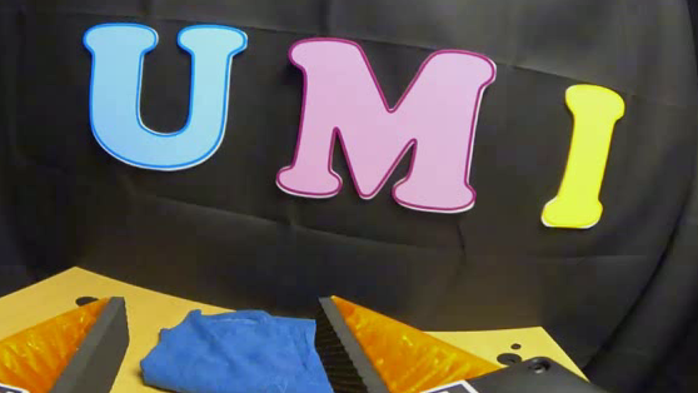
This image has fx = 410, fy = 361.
the spot at <403, 53> depth (from camera)	0.621 m
direct distance the spot at <428, 18>–the blue garment at <235, 362>	0.706 m
the blue garment at <235, 362> distance from viewpoint	0.588 m
distance the spot at <6, 197> to the spot at <165, 312>	0.470 m
distance from camera to the spot at <165, 312>	0.715 m
